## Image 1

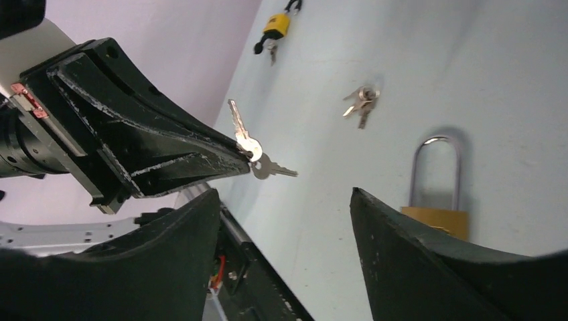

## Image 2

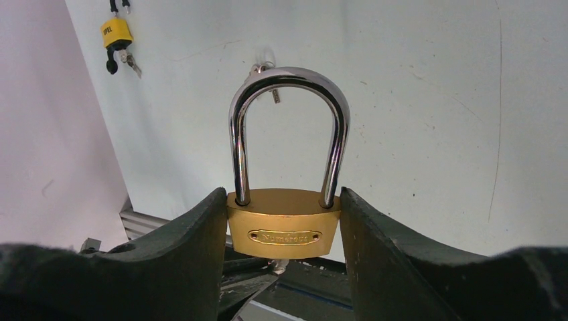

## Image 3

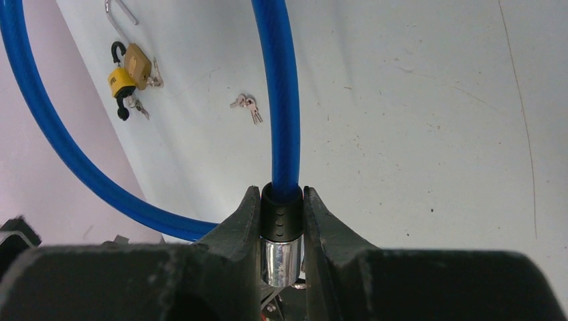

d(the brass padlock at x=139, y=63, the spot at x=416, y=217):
43.5 cm
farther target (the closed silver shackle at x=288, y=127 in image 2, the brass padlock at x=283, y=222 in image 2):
The closed silver shackle
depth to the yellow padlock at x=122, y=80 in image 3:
47.0 cm
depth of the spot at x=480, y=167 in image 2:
27.6 cm
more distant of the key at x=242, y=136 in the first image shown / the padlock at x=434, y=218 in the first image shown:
The padlock
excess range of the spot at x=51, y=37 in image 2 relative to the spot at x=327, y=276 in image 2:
14.6 cm
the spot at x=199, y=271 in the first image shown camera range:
11.5 cm
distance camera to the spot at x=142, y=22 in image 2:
44.5 cm
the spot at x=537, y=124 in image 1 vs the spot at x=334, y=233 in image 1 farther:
The spot at x=334, y=233 in image 1
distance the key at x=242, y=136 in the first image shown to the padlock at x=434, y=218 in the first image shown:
17.4 cm
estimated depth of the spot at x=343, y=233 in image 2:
13.2 cm
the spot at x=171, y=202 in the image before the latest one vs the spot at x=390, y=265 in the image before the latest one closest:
The spot at x=390, y=265 in the image before the latest one
